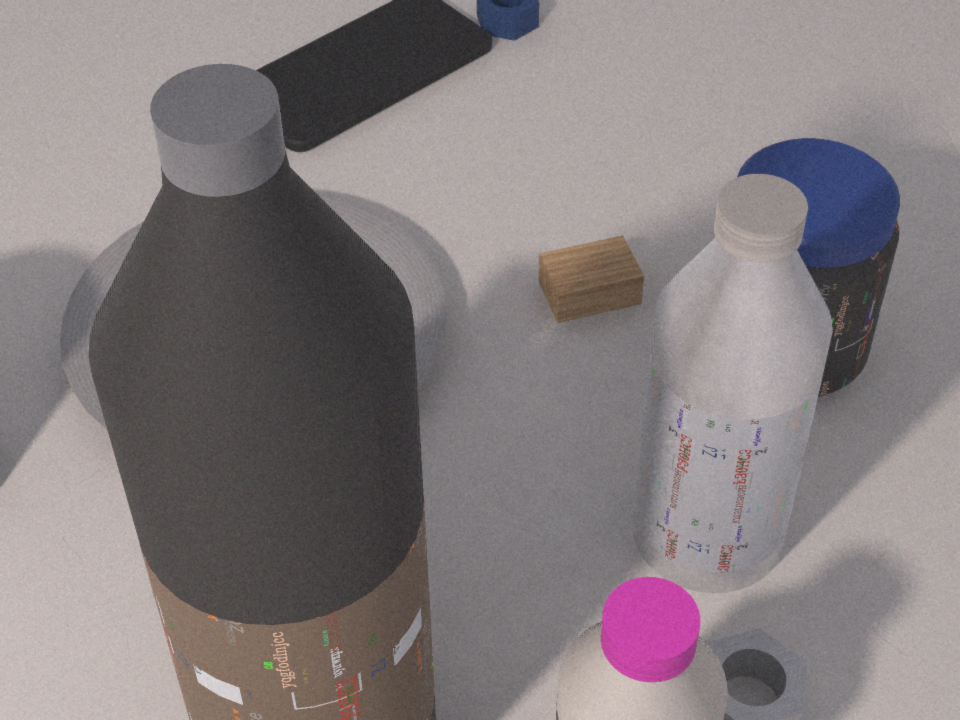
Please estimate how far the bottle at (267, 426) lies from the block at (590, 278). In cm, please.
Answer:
36.4 cm
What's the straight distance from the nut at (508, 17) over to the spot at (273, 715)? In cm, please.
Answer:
49.9 cm
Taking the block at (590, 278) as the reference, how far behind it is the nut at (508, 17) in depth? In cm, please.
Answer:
14.3 cm
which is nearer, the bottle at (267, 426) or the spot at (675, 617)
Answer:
the bottle at (267, 426)
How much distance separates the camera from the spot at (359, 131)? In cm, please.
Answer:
84.8 cm
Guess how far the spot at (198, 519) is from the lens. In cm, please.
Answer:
42.7 cm
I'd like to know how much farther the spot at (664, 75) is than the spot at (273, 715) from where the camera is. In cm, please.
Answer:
37.7 cm
